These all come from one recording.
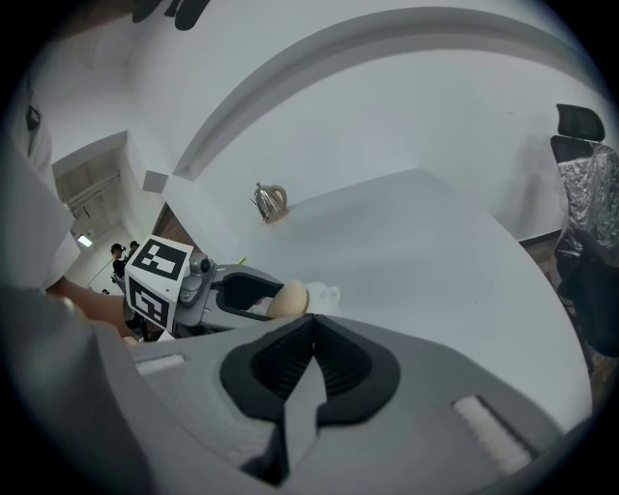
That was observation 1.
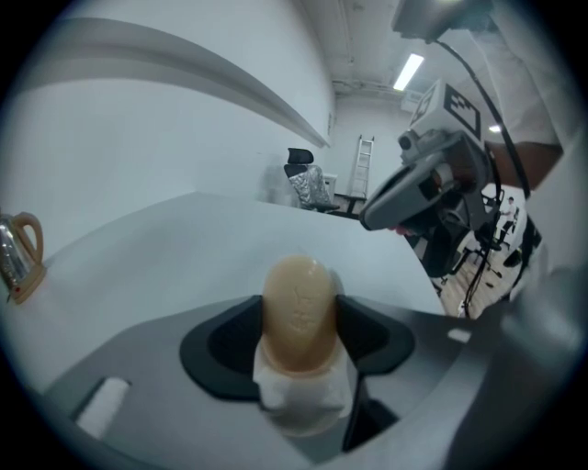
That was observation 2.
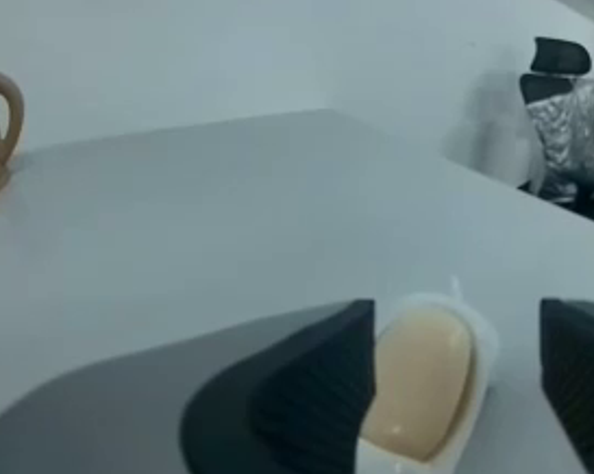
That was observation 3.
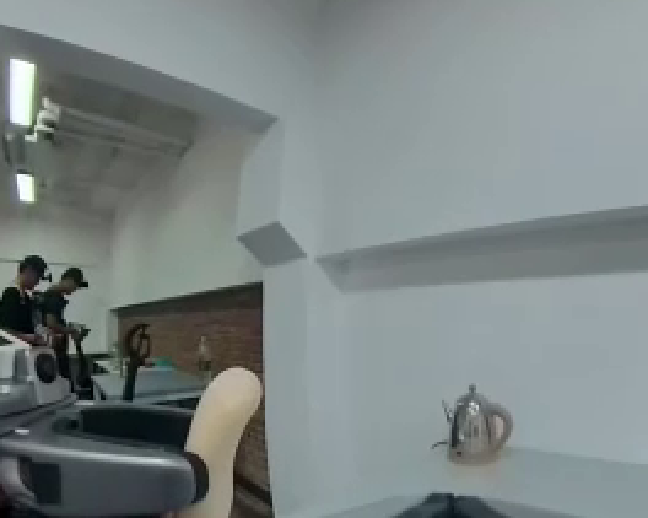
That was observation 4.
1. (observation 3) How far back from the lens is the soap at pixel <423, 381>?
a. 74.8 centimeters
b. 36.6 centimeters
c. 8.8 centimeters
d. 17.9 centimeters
d.
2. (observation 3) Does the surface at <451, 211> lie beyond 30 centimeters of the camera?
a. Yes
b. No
a.
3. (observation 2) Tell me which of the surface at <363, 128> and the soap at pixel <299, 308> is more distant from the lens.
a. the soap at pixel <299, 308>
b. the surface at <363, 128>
b.
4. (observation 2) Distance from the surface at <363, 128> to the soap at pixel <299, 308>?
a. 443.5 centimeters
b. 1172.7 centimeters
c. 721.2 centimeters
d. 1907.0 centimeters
a.
